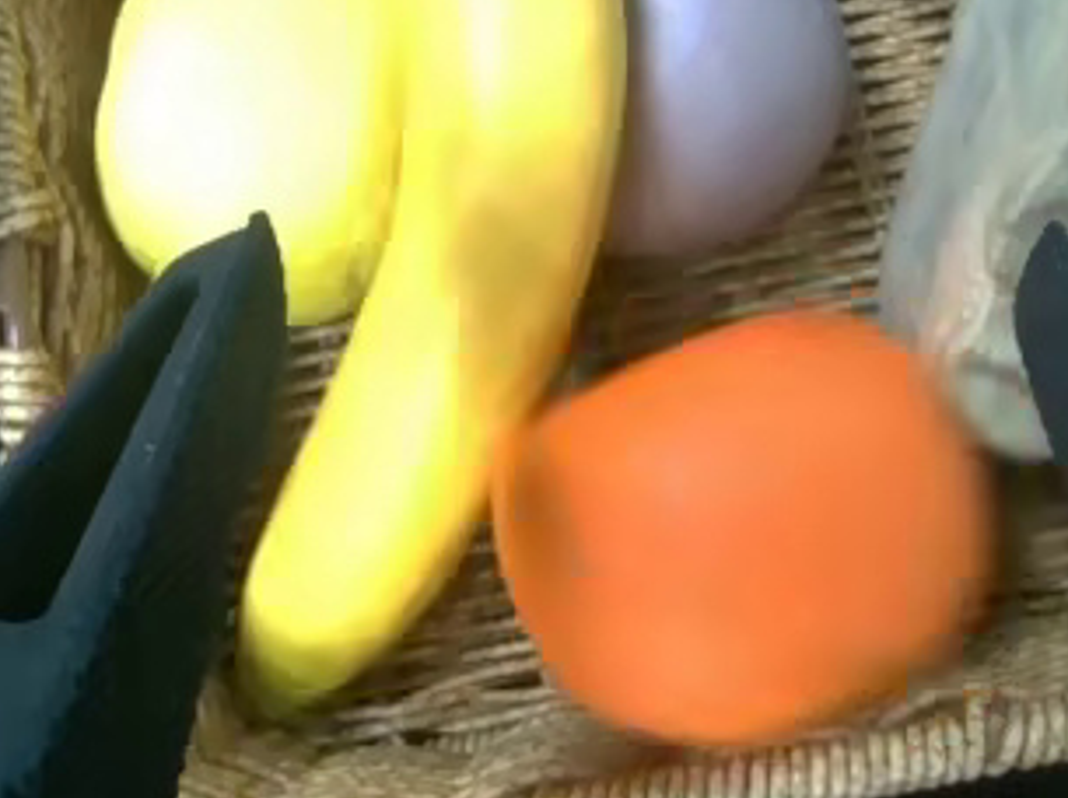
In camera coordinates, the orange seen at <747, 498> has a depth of 16.5cm.
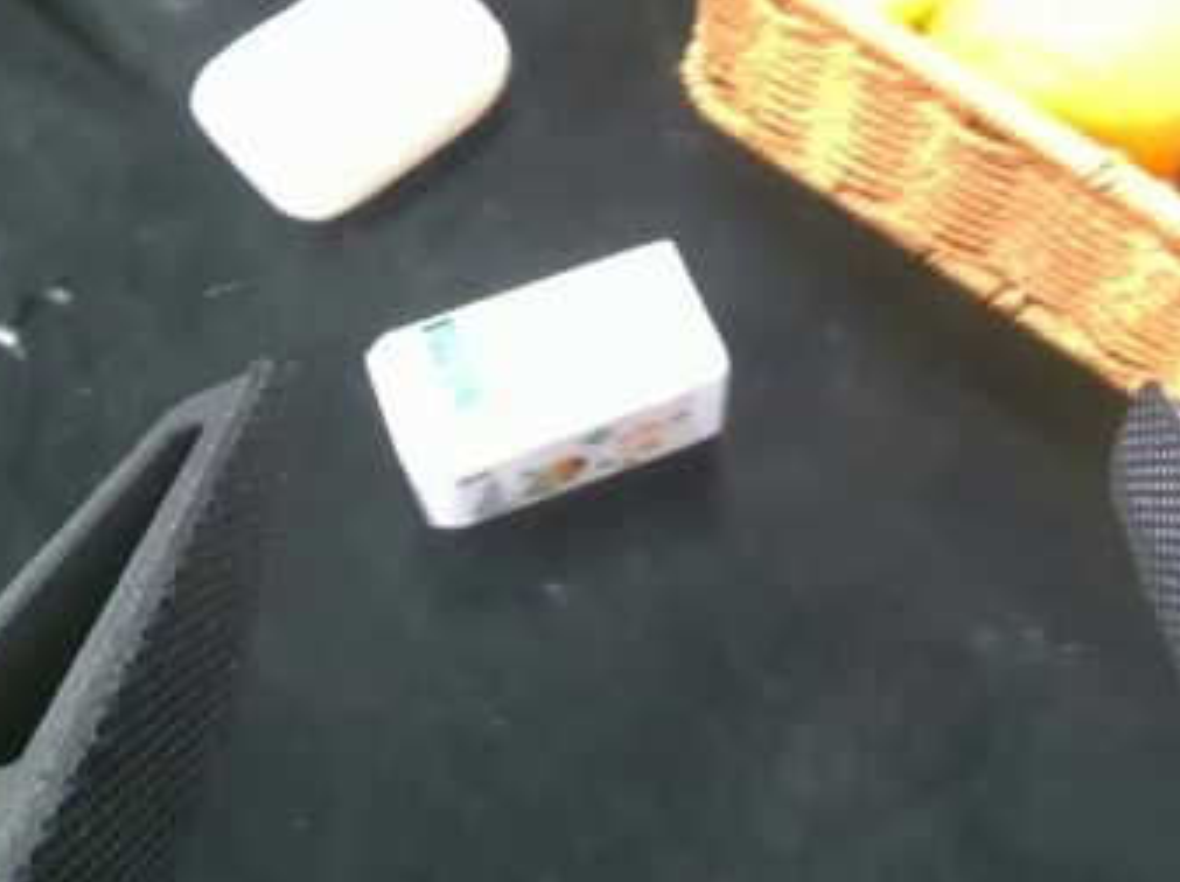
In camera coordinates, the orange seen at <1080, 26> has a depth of 27.8cm.
